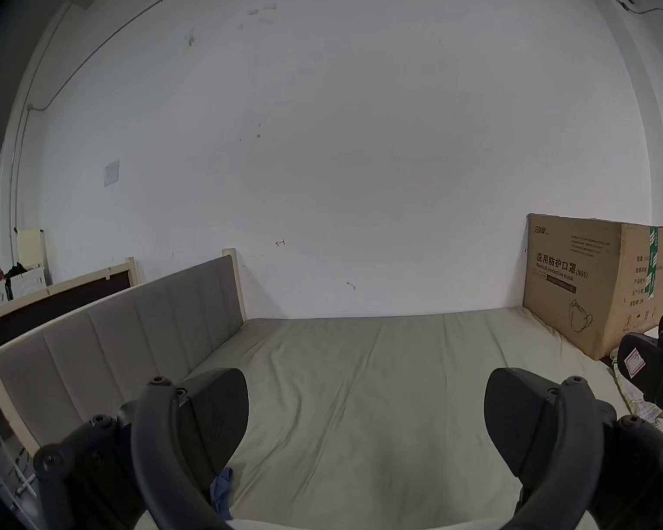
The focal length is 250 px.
Input: I need the actual distance from the spot at pixel x=238, y=143 to the spot at pixel x=339, y=140, not the on-screen one. A rough figure will do.
Output: 523 millimetres.
Input: Is the spot at pixel x=479, y=87 further away from the camera than the spot at pixel x=213, y=113?
Output: No.
Input: Compute the depth of the spot at pixel x=511, y=436 in camera coordinates. A rough figure will do.
Output: 59 millimetres.
Input: For this image, determine the depth of the spot at pixel x=403, y=319. A rough figure will do.
Output: 1120 millimetres.
Input: What's the 3D distance the spot at pixel x=213, y=113 to the spot at pixel x=403, y=319? A rough figure will do.
Output: 1479 millimetres.
Input: Measure the spot at pixel x=343, y=113 to the spot at pixel x=511, y=436, straight line. A rough figure will do.
Output: 1223 millimetres.
Input: Estimate how far from the lens the spot at pixel x=339, y=140 is. A rough figure will do.
Output: 1045 millimetres.
